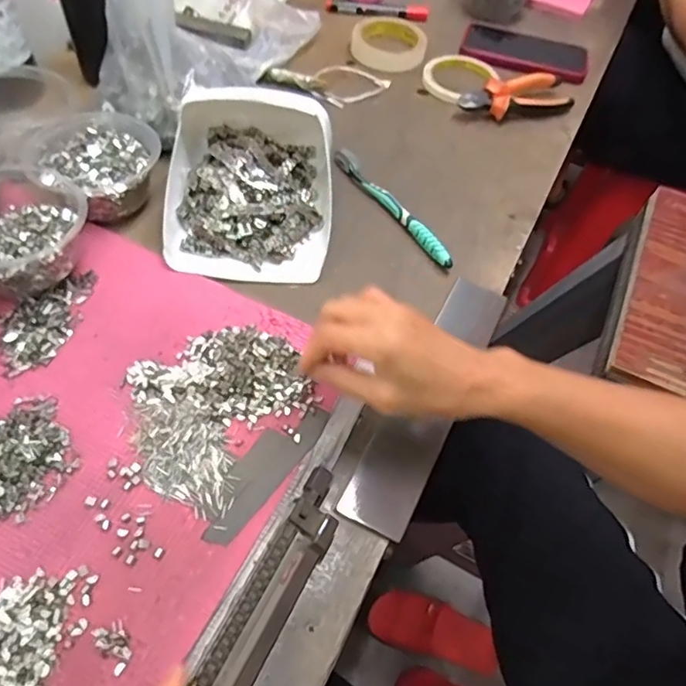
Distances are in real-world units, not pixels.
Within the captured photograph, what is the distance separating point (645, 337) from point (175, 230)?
46.1 centimetres

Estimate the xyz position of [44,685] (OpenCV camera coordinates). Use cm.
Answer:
(-17.0, 19.4, 31.4)

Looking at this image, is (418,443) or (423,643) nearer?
(418,443)

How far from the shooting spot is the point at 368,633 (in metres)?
0.991

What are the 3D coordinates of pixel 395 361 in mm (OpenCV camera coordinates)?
(32, 11, 349)

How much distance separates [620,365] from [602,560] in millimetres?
191

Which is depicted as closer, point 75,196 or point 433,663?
point 75,196

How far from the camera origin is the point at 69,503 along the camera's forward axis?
371 mm

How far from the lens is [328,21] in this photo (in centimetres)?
77.5

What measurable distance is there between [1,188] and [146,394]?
0.246 meters

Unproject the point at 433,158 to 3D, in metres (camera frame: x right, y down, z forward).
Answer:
(0.099, -0.203, 0.620)

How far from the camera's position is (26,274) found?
0.426m

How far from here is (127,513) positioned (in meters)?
0.370

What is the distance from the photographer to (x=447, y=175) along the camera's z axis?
1.981 feet

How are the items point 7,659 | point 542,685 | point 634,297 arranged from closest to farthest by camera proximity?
point 7,659
point 542,685
point 634,297

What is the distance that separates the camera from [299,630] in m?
0.355

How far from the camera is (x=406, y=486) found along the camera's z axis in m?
0.414

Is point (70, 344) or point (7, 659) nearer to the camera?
point (7, 659)

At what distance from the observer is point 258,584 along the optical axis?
349 mm

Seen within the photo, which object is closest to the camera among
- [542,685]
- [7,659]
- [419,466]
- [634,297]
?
[7,659]

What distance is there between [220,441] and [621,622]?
0.413 meters

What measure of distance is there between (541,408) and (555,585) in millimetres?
279

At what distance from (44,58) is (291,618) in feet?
2.248
